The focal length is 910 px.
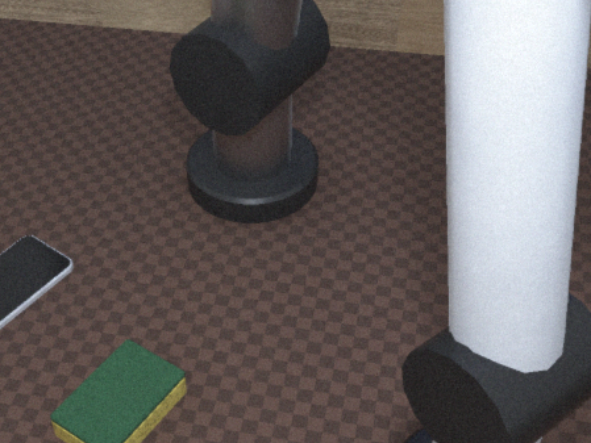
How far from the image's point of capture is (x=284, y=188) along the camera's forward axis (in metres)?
0.953

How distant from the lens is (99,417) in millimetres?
747

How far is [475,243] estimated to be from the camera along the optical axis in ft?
1.726

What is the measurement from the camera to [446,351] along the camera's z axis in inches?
22.73

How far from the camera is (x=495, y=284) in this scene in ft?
1.755

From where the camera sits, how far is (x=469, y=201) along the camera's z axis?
0.514m

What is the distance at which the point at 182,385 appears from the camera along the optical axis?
2.589 ft

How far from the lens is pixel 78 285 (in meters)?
0.894

